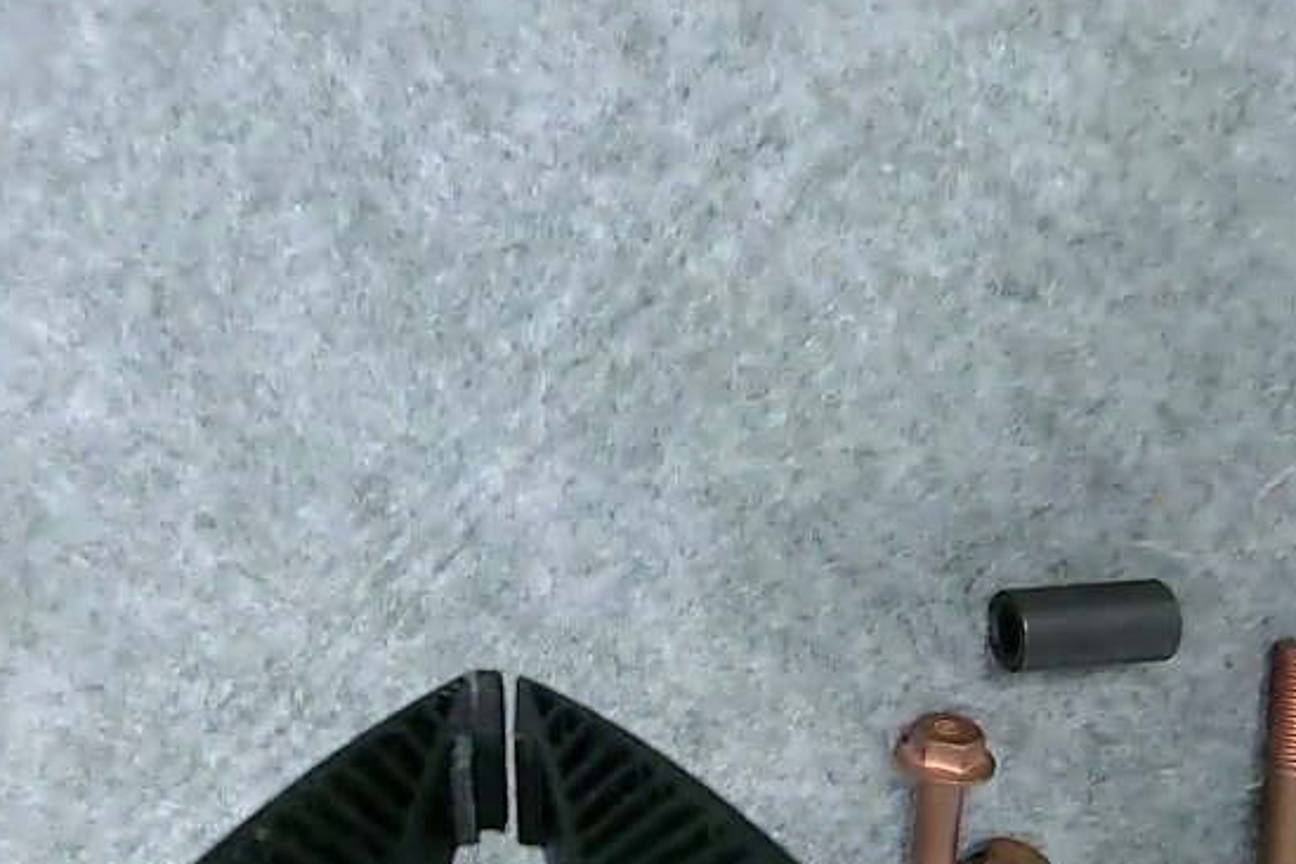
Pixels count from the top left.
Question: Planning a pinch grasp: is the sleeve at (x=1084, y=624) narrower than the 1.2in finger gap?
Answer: yep

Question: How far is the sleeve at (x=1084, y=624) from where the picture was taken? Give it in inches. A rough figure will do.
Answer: 8in

